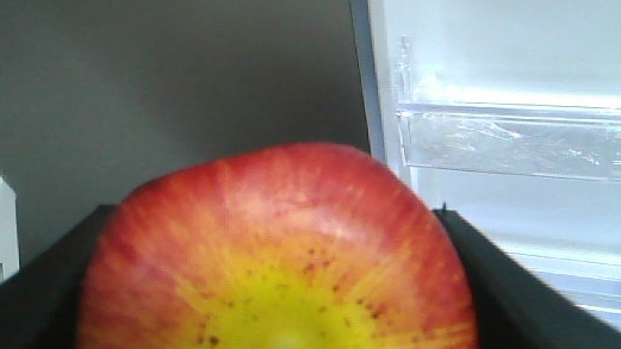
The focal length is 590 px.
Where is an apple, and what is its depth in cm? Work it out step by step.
Location: (283, 275)
Endpoints: (86, 275), (464, 275)
Apparent span = 464 - 86 = 378 px
Physical span ≈ 5.7 cm
Depth = focal length · physical span / apparent span = 590 · 5.7 / 378 = 8.9 cm
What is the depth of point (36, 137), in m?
1.664
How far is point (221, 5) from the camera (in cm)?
192.8
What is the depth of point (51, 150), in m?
1.615
